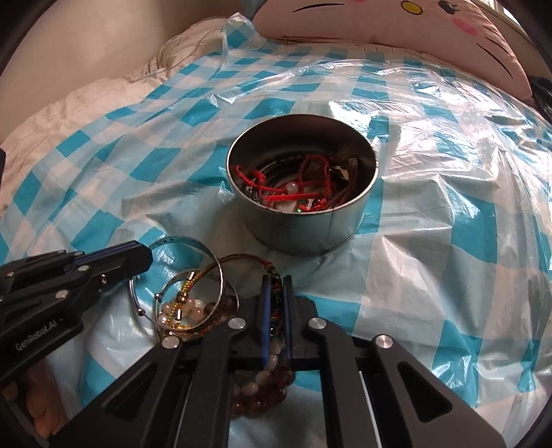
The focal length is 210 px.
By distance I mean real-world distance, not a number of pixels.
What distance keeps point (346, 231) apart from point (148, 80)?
610 mm

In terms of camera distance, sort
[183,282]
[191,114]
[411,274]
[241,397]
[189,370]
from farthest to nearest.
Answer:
[191,114]
[183,282]
[411,274]
[241,397]
[189,370]

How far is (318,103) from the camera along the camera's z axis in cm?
21.8

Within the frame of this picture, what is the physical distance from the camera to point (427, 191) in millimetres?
135

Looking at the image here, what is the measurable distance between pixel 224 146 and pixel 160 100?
272 millimetres

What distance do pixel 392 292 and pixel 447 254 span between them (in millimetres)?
52

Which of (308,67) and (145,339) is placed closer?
(145,339)

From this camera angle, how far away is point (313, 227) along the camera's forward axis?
11.2 centimetres

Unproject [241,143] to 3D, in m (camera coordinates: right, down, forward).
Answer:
(-0.025, -0.058, 0.142)

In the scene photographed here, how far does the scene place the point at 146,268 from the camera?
0.372 ft

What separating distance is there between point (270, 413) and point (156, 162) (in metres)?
0.263

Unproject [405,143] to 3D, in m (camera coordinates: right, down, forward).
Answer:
(0.129, -0.081, 0.173)

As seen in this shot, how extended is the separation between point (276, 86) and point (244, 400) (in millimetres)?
391

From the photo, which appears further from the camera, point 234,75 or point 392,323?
point 234,75

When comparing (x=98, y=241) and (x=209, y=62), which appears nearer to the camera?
(x=98, y=241)

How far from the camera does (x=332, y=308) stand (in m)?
0.109

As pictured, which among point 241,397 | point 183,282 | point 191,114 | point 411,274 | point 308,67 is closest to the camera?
point 241,397

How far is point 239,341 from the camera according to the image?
0.230 feet

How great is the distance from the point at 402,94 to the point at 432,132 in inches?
5.25

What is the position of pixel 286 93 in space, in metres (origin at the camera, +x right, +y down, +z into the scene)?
(0.015, -0.192, 0.270)

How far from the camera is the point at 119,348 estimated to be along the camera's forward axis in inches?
3.33

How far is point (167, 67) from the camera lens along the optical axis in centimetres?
44.5

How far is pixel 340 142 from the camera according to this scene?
14.9 centimetres
